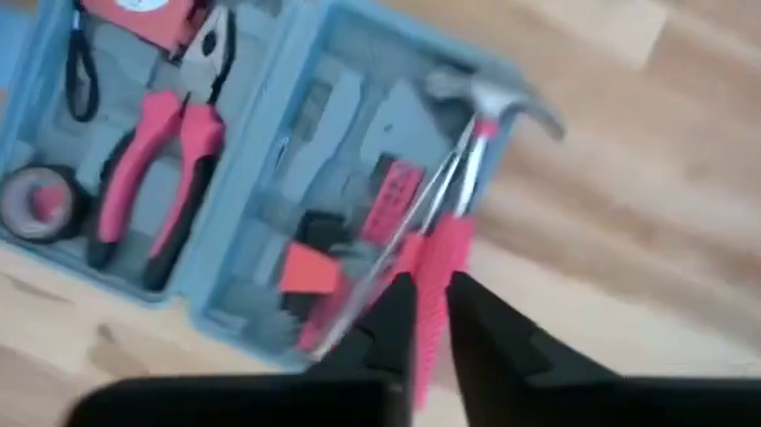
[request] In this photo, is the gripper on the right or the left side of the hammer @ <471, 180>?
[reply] left
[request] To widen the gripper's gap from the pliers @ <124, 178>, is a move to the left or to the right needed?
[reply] right
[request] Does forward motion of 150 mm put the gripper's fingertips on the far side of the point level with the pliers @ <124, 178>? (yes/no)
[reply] yes
